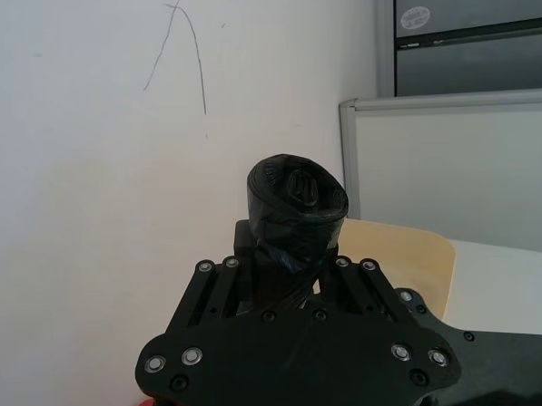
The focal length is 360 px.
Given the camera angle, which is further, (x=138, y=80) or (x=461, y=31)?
(x=461, y=31)

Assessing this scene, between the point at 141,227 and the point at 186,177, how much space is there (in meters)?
0.076

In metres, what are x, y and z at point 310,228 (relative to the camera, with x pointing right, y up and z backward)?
(0.016, -0.011, -0.146)

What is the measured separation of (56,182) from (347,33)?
0.675 metres

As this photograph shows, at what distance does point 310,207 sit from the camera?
0.488 ft

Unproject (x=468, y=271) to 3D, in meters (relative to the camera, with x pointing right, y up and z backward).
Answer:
(0.356, -0.124, -0.638)

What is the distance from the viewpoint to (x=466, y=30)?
1002 millimetres

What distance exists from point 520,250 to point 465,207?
131 mm

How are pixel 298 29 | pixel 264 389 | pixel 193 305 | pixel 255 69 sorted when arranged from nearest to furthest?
pixel 264 389, pixel 193 305, pixel 255 69, pixel 298 29

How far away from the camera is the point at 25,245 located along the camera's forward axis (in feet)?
0.831

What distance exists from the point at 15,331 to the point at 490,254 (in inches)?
29.73

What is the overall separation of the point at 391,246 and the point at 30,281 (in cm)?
49.3

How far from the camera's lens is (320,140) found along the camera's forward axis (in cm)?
69.5

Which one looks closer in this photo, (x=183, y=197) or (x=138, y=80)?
(x=138, y=80)

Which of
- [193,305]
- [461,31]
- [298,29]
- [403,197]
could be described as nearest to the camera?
[193,305]

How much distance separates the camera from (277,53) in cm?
51.1

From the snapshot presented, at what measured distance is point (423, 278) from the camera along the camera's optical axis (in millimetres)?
558

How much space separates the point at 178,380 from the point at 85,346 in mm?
260

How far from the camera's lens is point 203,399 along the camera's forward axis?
0.281 ft

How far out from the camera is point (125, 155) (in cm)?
31.9

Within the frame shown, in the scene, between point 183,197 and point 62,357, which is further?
point 183,197

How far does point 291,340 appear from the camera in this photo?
0.101 meters

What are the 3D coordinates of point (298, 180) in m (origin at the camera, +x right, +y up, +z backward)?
(0.012, 0.010, -0.155)
